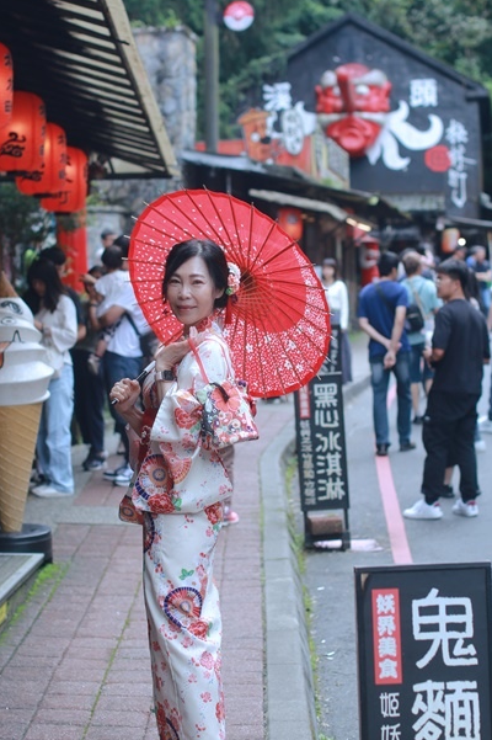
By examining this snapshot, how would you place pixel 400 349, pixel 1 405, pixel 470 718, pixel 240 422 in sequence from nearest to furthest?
pixel 470 718
pixel 240 422
pixel 1 405
pixel 400 349

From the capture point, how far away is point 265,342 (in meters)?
4.68

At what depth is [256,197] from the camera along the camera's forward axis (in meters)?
22.3

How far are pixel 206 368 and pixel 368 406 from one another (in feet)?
45.8

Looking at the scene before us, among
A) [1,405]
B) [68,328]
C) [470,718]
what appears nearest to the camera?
[470,718]

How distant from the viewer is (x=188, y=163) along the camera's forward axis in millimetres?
20631

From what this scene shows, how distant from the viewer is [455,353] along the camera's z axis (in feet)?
30.6

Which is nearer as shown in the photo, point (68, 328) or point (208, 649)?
point (208, 649)

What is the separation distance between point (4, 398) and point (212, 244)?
3.04m

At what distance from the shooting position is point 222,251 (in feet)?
14.4

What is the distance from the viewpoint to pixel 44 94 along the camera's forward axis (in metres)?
10.7

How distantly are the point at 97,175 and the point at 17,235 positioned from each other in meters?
1.27

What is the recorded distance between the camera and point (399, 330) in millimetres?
12150

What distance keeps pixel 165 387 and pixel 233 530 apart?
4835 millimetres

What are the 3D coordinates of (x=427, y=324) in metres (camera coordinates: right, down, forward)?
(2.00, -0.51, 14.03)

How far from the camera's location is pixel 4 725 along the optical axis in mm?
5100

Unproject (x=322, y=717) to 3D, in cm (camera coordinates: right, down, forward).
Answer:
(35, 157, 586)

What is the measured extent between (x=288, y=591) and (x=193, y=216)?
3238 millimetres

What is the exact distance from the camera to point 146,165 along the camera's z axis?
15.7m

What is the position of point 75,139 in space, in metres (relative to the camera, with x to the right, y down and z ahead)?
(-1.85, -2.50, 13.63)

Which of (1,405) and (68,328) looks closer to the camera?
(1,405)

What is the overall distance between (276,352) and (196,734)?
1.36 meters

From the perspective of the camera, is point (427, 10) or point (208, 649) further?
point (427, 10)
